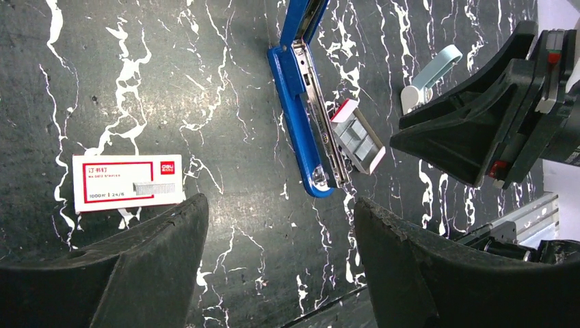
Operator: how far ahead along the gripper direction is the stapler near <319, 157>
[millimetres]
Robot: about 107 millimetres
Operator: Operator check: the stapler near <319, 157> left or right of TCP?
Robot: right
